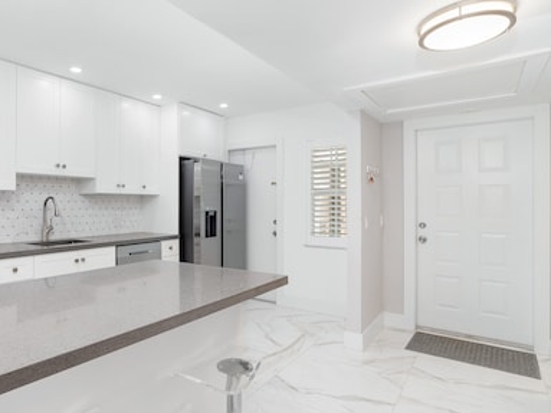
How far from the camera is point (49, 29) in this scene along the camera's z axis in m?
2.44

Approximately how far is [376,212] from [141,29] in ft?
9.04

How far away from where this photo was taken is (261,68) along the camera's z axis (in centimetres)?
338

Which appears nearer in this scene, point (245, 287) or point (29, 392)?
point (29, 392)

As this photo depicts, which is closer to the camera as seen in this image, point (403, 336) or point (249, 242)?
point (403, 336)

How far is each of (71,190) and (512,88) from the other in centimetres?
374

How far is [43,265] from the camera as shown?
2794mm

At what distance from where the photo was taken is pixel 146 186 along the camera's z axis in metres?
4.16

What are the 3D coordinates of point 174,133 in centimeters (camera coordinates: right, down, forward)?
(-111, -79, 426)

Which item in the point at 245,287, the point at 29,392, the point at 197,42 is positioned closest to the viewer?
the point at 29,392

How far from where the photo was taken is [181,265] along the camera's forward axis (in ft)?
6.79

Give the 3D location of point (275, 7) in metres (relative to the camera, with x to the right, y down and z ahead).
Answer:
(-0.01, -0.83, 1.74)

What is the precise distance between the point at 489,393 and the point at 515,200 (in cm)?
181

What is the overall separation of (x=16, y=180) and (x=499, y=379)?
13.4ft

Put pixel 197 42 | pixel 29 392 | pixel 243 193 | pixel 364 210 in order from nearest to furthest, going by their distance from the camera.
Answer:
pixel 29 392 → pixel 197 42 → pixel 364 210 → pixel 243 193

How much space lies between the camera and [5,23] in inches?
90.9

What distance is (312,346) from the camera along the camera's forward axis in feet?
12.0

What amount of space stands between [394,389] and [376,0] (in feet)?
7.96

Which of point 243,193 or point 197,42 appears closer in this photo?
point 197,42

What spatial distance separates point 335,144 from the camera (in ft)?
15.2

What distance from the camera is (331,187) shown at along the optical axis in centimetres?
464

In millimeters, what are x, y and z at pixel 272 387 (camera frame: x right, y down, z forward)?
(-38, 1259, 2812)

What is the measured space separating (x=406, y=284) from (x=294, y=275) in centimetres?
119
